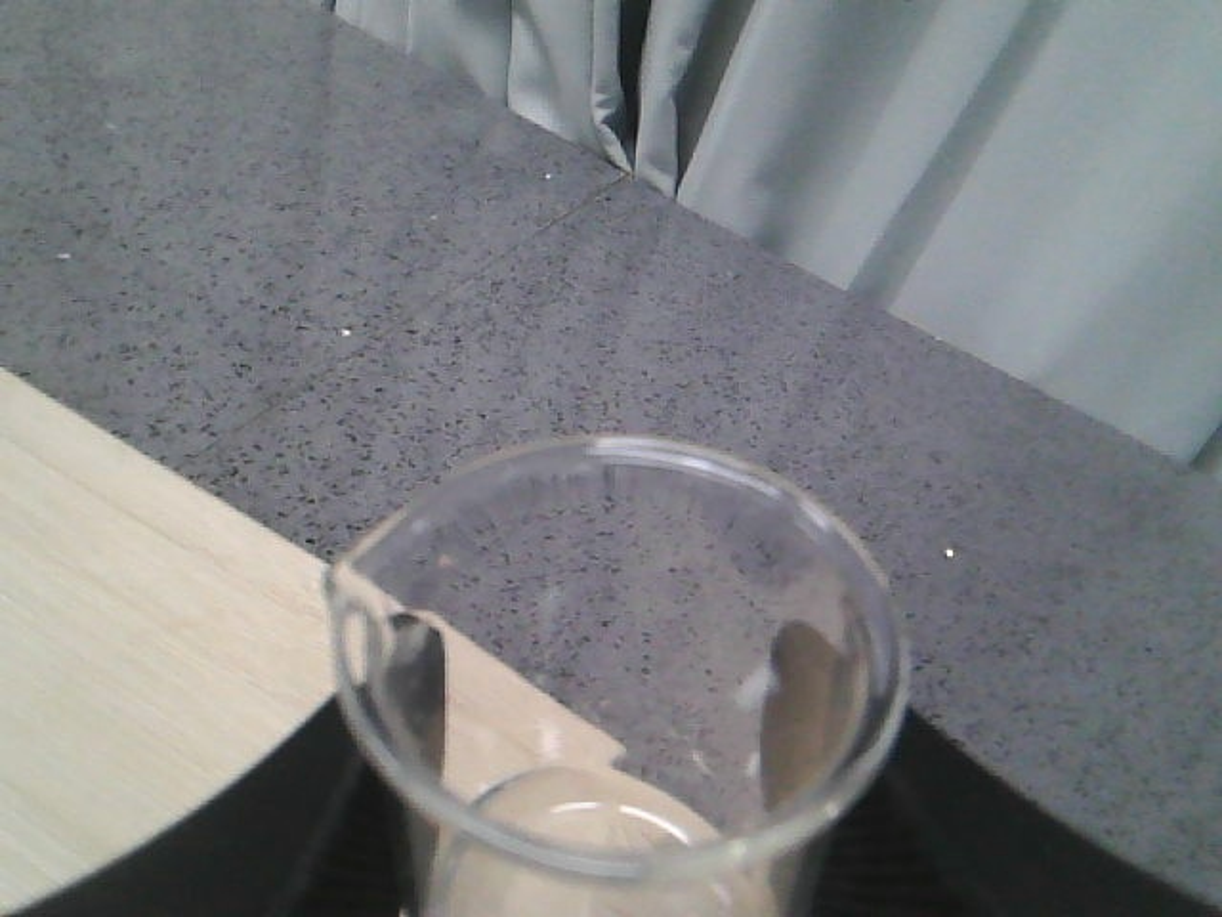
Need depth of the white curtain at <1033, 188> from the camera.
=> Approximately 46.1 cm.
